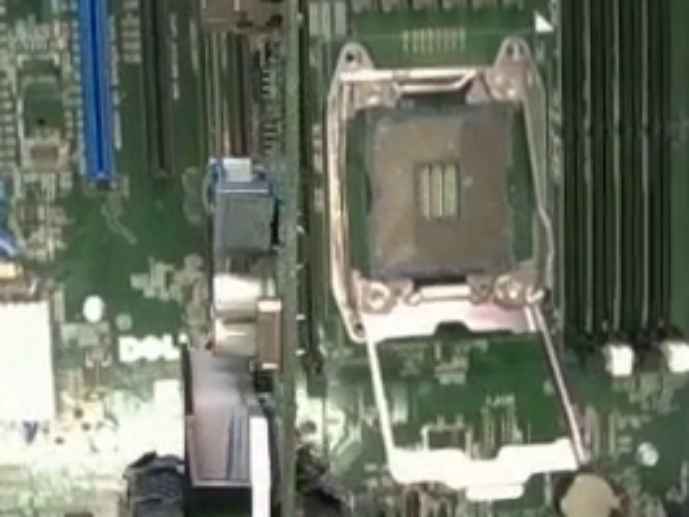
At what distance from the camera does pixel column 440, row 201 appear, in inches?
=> Roughly 14.3 inches from the viewpoint.
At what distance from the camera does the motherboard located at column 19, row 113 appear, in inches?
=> Roughly 13.1 inches from the viewpoint.
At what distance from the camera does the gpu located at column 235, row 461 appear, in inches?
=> Roughly 5.5 inches from the viewpoint.
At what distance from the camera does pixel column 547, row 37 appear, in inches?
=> Roughly 14.3 inches from the viewpoint.
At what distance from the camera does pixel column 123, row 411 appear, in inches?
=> Roughly 14.0 inches from the viewpoint.
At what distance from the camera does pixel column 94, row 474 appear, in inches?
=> Roughly 14.1 inches from the viewpoint.
